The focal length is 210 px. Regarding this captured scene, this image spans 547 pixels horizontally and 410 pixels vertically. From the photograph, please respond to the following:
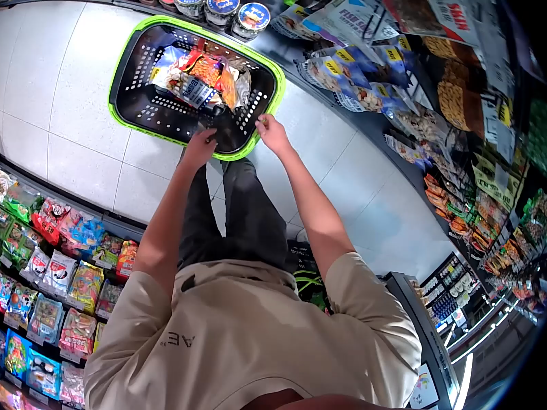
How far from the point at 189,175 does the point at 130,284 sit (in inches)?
9.68

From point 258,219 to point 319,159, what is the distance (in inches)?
34.82

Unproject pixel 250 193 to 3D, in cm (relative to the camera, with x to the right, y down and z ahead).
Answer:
(-6.7, -3.4, 61.6)

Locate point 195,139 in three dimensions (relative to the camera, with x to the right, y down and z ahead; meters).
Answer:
(-0.186, -0.158, 0.465)

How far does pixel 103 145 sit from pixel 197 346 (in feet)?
3.812

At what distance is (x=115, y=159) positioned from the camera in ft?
2.987

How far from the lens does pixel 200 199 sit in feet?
2.017

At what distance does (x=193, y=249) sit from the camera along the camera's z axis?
49.3 cm

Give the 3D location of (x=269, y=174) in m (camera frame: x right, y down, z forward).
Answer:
(-0.025, -0.180, 1.233)

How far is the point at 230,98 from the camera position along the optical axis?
0.735m

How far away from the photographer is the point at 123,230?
3.704ft

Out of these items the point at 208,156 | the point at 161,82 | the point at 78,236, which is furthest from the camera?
the point at 78,236

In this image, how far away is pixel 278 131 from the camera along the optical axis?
0.487 m

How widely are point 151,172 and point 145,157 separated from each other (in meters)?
0.096

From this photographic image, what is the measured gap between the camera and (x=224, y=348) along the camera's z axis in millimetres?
188

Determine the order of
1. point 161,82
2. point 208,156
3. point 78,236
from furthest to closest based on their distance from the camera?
point 78,236 → point 161,82 → point 208,156

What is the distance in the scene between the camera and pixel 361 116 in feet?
3.401

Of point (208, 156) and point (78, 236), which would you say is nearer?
point (208, 156)

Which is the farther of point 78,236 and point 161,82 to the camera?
point 78,236

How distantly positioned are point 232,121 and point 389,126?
3.099 ft

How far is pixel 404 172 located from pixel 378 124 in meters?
0.575

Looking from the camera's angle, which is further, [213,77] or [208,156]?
[213,77]

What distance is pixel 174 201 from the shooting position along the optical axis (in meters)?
0.351
